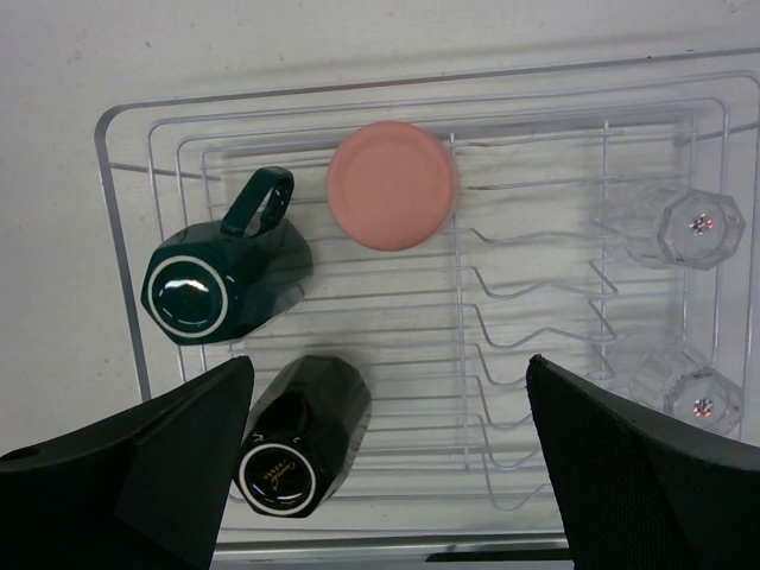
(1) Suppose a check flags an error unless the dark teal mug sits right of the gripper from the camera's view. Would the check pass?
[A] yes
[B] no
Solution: [B]
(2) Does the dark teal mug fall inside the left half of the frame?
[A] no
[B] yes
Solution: [B]
